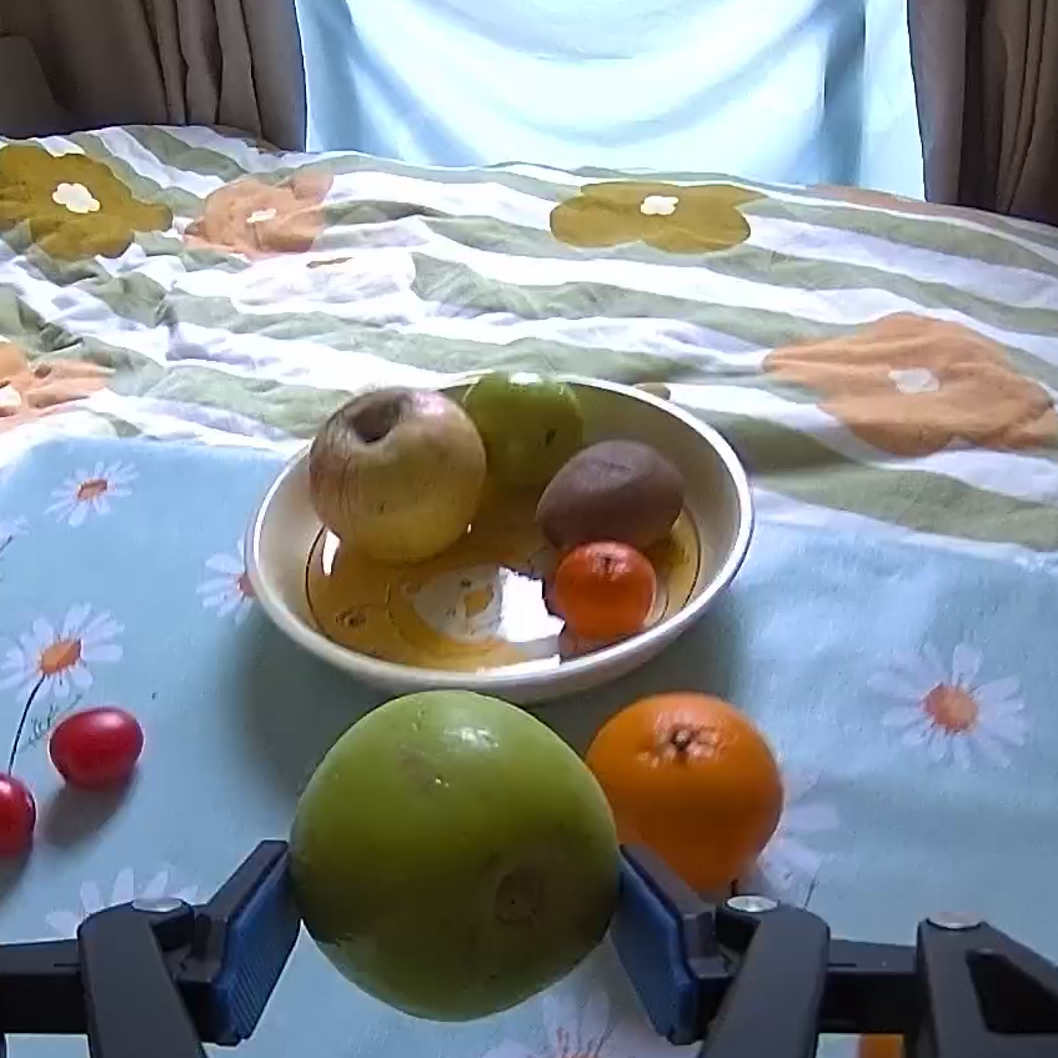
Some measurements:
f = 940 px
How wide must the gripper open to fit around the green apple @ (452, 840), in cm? About 4.6 centimeters, judging by the image.
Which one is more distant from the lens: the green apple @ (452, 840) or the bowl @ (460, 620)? The bowl is the farther one.
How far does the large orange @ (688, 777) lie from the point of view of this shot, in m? It's 0.248 meters away.
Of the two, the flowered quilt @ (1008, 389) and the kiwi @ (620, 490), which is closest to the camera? The closer one is the kiwi.
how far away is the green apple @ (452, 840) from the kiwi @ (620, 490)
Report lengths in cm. approx 25.8 centimeters
